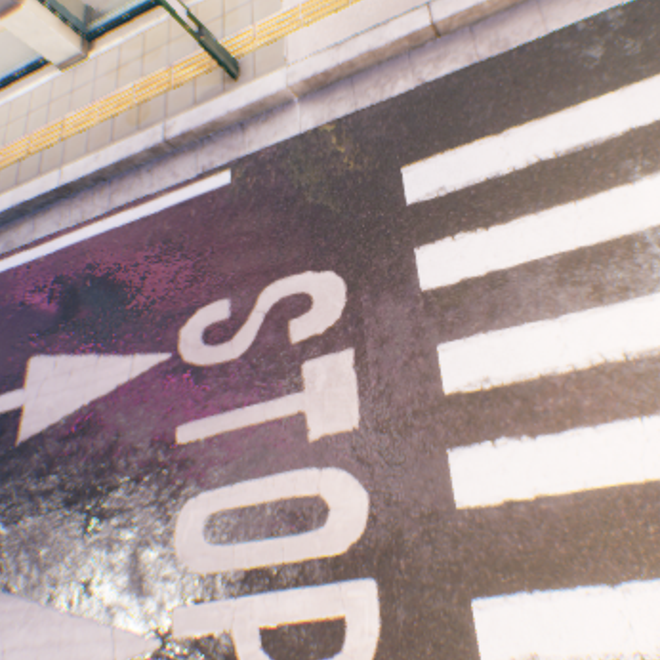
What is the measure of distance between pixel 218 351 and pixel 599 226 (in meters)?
3.04

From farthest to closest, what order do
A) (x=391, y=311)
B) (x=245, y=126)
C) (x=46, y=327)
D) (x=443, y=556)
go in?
1. (x=46, y=327)
2. (x=245, y=126)
3. (x=391, y=311)
4. (x=443, y=556)

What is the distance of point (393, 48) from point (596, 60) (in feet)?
5.40

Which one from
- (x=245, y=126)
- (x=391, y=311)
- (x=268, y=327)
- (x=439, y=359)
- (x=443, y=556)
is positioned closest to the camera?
(x=443, y=556)

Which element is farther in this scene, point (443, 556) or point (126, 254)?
point (126, 254)

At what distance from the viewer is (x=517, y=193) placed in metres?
4.15

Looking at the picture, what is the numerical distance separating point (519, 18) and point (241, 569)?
459cm

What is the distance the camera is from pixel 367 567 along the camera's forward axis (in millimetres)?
3982

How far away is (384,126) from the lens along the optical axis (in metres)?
4.88

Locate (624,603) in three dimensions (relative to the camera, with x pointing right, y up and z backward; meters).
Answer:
(1.55, -1.41, -3.26)

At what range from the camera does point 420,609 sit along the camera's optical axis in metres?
3.76

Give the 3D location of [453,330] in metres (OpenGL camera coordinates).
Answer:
(0.85, 0.01, -4.12)

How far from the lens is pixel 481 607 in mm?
3597

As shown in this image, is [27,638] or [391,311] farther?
[27,638]

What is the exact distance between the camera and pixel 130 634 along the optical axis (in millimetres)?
4695

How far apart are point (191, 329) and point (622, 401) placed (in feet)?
11.1

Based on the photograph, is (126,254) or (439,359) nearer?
(439,359)

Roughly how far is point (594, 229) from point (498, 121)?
117cm

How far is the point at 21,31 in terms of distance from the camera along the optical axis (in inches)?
257

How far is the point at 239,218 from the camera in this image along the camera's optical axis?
17.6 ft

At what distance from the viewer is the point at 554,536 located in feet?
11.5

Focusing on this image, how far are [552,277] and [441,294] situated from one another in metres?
0.76

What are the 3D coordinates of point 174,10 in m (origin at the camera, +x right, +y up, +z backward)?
(-1.27, 2.64, -4.86)
